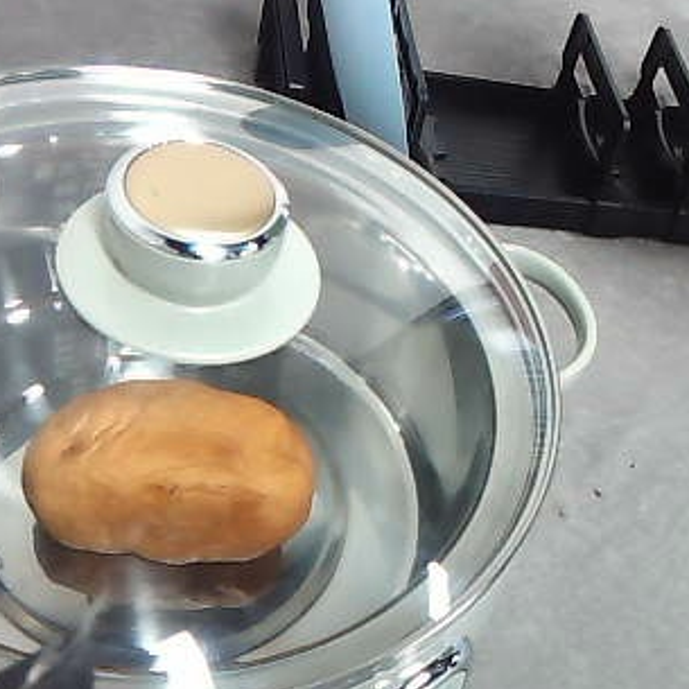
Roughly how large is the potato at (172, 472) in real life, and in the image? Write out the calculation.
Actual size ≈ 9.3 cm
Edge pixels: (23, 472), (315, 472)
Size in the image = 315 - 23 = 292 px
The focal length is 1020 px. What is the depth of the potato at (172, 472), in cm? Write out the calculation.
Depth = focal length × actual size / size in the image = 1020 × 9.3 / 292 = 32.5 cm
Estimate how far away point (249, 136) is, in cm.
38.2
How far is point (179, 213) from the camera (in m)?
0.266
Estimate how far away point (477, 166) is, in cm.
62.0
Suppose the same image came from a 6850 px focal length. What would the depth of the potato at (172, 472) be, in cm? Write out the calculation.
Depth = focal length × actual size / size in the image = 6850 × 9.3 / 292 = 218.2 cm
